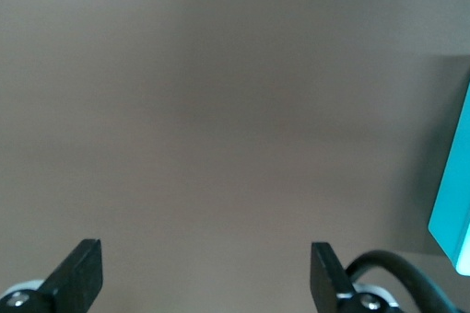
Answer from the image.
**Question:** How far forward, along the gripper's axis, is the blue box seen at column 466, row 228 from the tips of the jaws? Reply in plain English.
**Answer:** Along the gripper's pointing direction, the blue box lies ahead of the fingertips by 28.5 cm.

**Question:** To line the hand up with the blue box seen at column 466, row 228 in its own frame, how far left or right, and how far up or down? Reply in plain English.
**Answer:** To line the gripper up with the blue box seen at column 466, row 228 in its own frame, it should move 32.1 cm right and 11.8 cm down.

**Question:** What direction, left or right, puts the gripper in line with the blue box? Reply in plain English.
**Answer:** For alignment with the blue box, the direction of travel is right.

